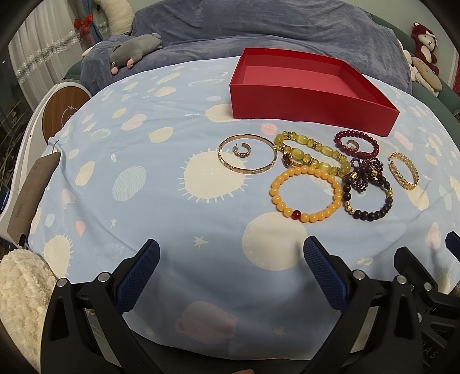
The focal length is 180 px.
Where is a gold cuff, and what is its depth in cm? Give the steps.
Location: (267, 142)
Opposite edges: (217, 154), (277, 154)
Size in the image = 277 - 217 = 60 px
Real size ≈ 6.2 cm
Depth = focal length × real size / size in the image = 180 × 6.2 / 60 = 18.6 cm
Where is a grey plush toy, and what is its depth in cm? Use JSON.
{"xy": [130, 52], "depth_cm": 72.4}
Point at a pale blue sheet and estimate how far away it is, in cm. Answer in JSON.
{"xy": [232, 288], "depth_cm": 11.0}
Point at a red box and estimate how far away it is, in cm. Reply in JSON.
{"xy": [304, 97], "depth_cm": 17.5}
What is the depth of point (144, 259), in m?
0.087
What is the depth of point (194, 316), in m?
0.099
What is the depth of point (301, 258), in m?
0.117
